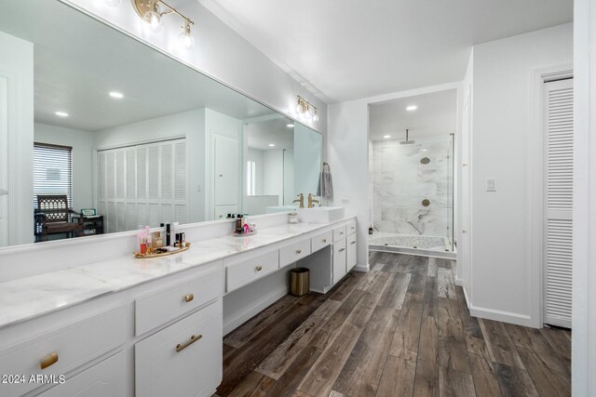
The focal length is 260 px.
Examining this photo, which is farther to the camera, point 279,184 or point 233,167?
point 279,184

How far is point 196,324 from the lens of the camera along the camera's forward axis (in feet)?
4.05

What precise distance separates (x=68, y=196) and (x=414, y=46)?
2751 millimetres

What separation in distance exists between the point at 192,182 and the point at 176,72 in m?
0.70

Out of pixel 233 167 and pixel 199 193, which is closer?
pixel 199 193

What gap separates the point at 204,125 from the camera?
5.99 ft

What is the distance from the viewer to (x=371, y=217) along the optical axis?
6.33m

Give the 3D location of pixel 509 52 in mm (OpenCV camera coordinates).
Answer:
(1813, -1251, 2209)

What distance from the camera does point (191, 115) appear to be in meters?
1.74

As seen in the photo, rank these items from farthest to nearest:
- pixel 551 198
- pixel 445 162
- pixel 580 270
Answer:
pixel 445 162 > pixel 551 198 > pixel 580 270

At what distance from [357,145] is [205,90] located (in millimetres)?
2331

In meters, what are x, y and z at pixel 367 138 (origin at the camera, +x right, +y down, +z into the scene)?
(0.96, -0.84, 3.58)

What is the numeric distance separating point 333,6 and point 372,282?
286cm

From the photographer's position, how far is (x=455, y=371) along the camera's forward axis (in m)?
1.63

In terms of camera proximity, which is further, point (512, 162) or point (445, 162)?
point (445, 162)

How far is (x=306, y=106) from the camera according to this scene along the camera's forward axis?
10.2ft

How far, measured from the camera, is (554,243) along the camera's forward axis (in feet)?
6.94

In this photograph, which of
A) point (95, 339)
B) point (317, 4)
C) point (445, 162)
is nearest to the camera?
point (95, 339)

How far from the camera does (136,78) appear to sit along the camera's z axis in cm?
144

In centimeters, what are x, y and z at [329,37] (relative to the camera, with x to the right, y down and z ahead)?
(26, -136, 218)

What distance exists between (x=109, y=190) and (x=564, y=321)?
339 centimetres

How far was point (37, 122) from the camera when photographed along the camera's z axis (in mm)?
1085

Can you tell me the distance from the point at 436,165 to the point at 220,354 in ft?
19.0
